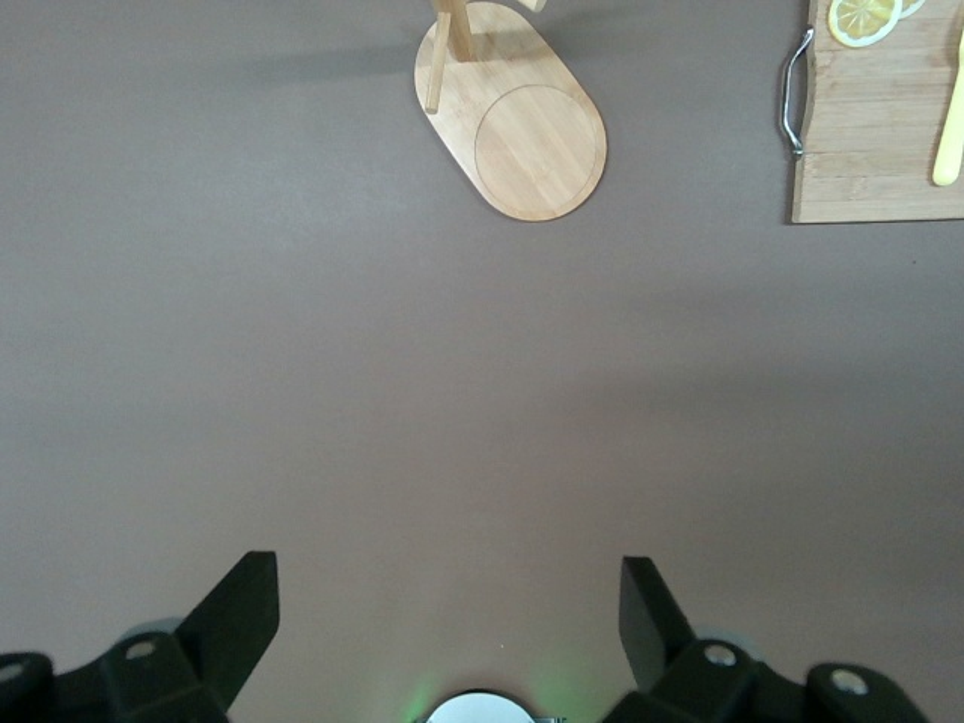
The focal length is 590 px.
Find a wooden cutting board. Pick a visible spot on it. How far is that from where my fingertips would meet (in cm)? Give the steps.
Where the fingertips would meet: pixel (450, 588), depth ≈ 16.4 cm
Wooden cutting board: pixel (878, 98), depth ≈ 54.0 cm
Forward = object depth − fingertip depth = 54.0 − 16.4 = 37.6 cm
Right of the fingertips ≈ 37.7 cm
Down from the fingertips ≈ -31.4 cm
Straight-line distance = √(forward² + right² + down²) = √(37.6² + 37.7² + (-31.4)²) = 61.8 cm
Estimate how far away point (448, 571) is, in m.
0.684
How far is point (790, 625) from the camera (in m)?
0.682
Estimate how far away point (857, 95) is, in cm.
54.1
